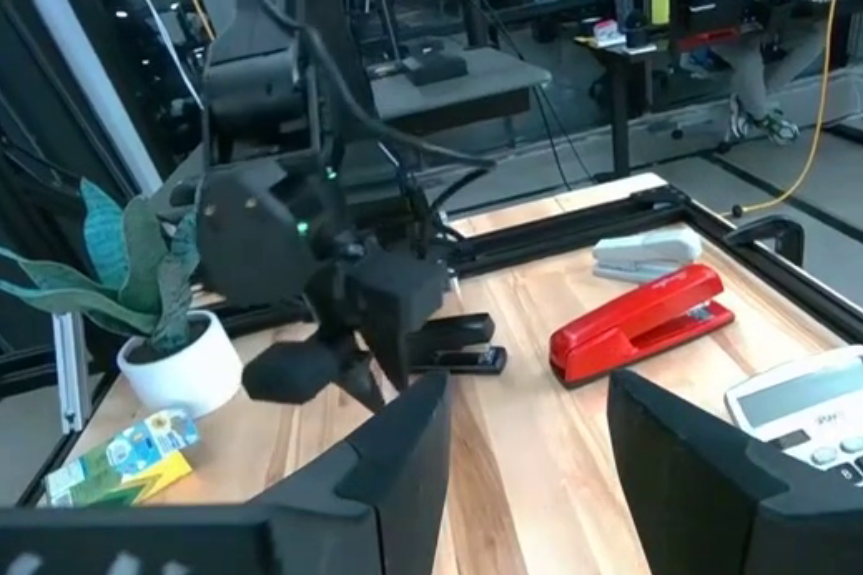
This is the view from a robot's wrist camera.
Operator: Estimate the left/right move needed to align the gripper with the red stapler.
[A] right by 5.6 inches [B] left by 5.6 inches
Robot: [A] right by 5.6 inches
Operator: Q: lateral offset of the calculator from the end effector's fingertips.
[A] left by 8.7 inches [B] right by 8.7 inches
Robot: [B] right by 8.7 inches
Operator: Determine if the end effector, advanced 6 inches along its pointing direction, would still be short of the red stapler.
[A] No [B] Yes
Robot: [B] Yes
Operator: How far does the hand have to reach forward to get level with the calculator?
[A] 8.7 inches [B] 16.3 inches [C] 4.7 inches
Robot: [A] 8.7 inches
